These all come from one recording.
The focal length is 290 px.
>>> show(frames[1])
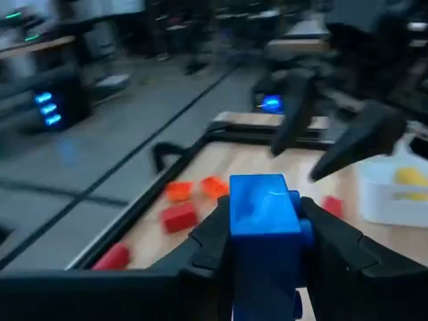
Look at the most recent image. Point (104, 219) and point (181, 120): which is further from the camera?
Point (181, 120)
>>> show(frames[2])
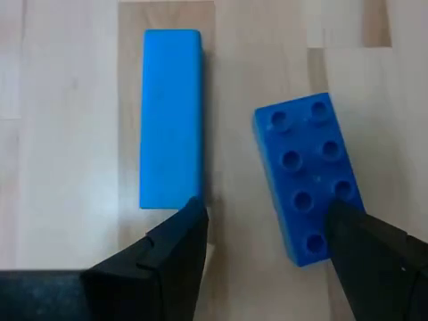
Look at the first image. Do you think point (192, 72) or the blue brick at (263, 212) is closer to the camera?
The blue brick at (263, 212)
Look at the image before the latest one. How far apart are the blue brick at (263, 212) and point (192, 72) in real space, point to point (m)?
4.96 m
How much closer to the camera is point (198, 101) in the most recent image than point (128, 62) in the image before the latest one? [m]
5.30 m
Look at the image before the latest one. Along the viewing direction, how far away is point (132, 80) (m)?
4.83 m
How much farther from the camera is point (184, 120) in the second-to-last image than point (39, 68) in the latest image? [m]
3.03 m
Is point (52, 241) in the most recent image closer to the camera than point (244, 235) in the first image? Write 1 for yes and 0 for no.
0
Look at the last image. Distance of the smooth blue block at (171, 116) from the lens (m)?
0.12 m
